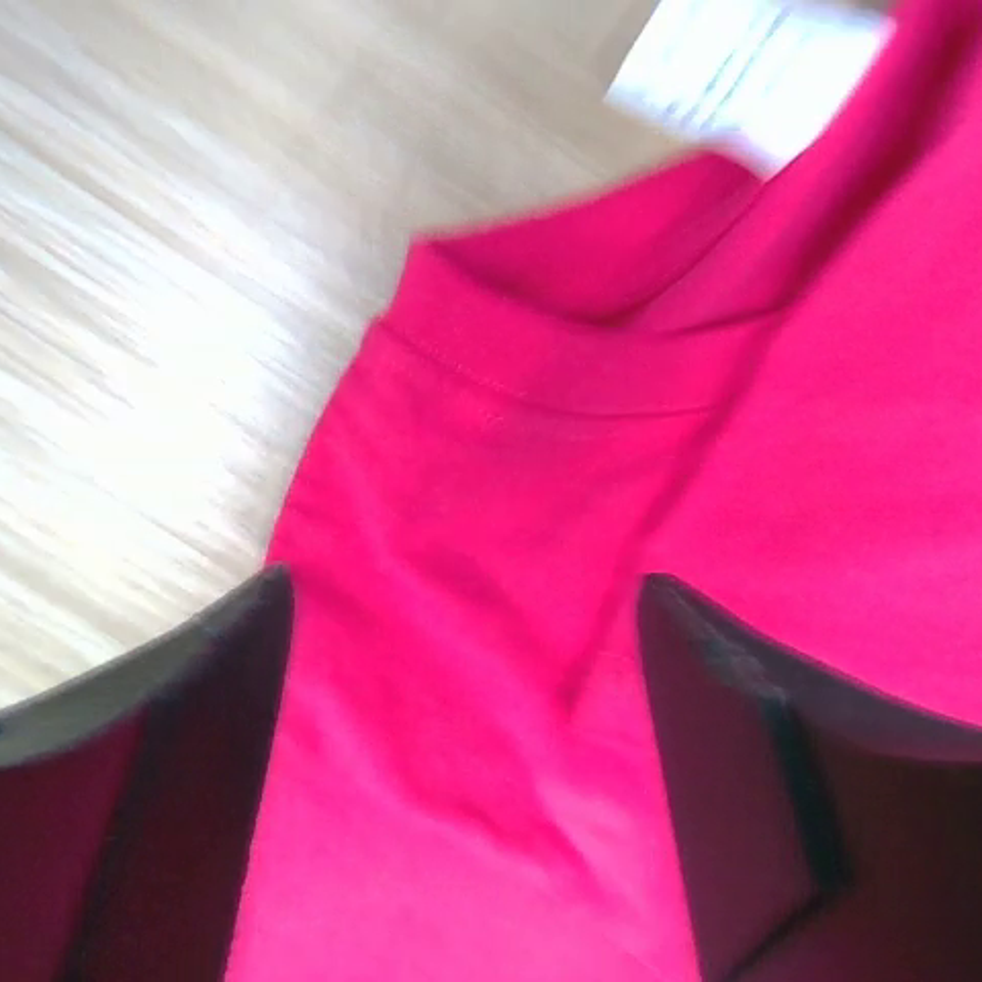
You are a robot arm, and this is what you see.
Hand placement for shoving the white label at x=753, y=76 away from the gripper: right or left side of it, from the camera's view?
left
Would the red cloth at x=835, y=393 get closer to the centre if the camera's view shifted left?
no
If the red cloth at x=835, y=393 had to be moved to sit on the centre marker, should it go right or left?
left
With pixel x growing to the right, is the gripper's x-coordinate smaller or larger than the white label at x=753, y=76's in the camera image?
smaller
